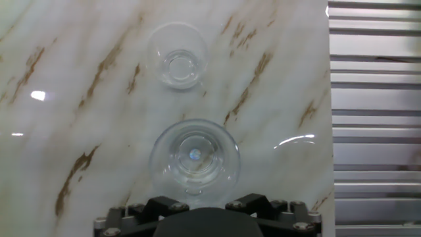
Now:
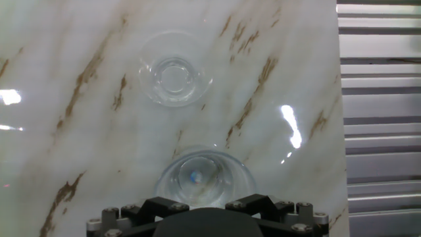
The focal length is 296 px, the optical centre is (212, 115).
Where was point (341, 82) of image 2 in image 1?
[331, 77]
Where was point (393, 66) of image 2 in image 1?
[380, 64]
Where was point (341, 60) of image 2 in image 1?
[331, 57]
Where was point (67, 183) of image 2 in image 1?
[84, 154]
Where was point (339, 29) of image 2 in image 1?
[330, 29]
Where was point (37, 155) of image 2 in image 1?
[62, 128]
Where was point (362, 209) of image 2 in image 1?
[348, 195]
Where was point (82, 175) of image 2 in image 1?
[97, 147]
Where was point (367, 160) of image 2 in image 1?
[354, 149]
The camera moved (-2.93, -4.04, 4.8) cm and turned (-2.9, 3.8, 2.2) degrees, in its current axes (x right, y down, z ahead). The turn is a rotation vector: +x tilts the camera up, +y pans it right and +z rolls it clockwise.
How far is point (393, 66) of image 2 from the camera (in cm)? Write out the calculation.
Match in image 1: (380, 64)
Lens distortion: small
With the camera's turn undone = (380, 64) rotated by (2.9, -3.8, -2.2) degrees = (354, 45)
Shift in x = 354 - 393 = -39 px
Pixels from centre = 354 - 212 = 142 px
Depth = (focal length · move right - pixels from centre · move ahead) / shift = (296 · (-2.93) - 142 · 4.8) / (-39) = (-867.28 - 681.6) / (-39) = -1548.88 / (-39) = 39.7 cm
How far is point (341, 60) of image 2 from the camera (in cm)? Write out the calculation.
Match in image 1: (331, 57)
Lens distortion: small
With the camera's turn undone = (331, 57) rotated by (2.9, -3.8, -2.2) degrees = (307, 39)
Shift in x = 307 - 341 = -34 px
Pixels from centre = 307 - 212 = 95 px
Depth = (focal length · move right - pixels from centre · move ahead) / shift = (296 · (-2.93) - 95 · 4.8) / (-34) = (-867.28 - 456) / (-34) = -1323.28 / (-34) = 38.9 cm
